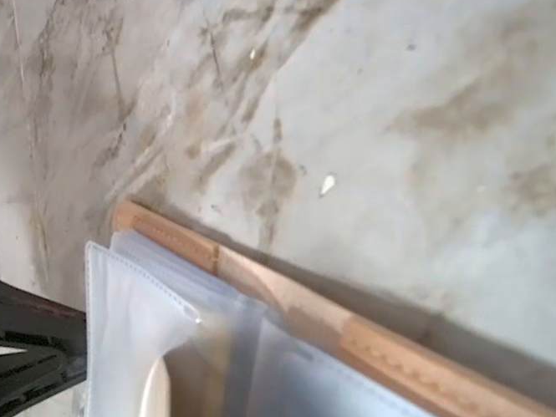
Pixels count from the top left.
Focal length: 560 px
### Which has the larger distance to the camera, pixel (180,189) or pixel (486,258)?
pixel (180,189)

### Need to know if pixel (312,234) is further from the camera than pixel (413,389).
Yes.

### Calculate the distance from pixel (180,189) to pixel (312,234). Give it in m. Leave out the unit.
0.051

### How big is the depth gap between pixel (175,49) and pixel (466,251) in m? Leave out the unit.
0.066

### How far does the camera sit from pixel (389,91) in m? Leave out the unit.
0.101

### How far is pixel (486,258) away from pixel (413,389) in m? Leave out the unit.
0.022

